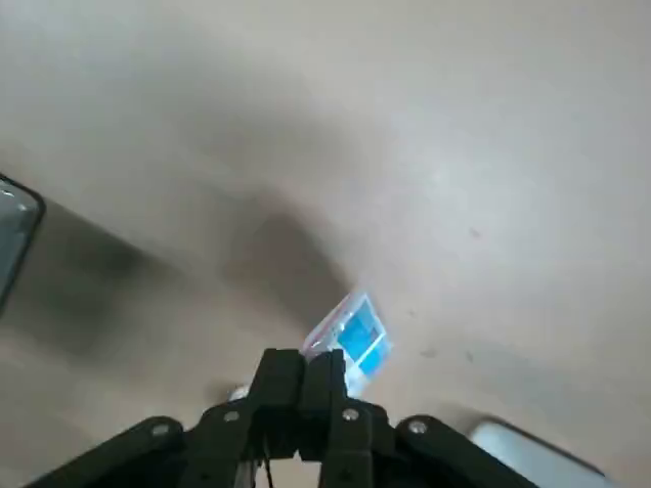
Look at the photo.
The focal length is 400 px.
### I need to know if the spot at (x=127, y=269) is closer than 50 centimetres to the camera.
Yes.

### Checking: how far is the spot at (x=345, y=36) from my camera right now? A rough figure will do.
26 centimetres.

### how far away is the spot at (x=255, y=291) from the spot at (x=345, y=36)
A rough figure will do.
19 centimetres.

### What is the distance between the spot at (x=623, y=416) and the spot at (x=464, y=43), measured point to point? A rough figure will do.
32 centimetres.

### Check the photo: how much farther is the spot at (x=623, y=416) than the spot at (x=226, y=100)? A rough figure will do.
5 centimetres.

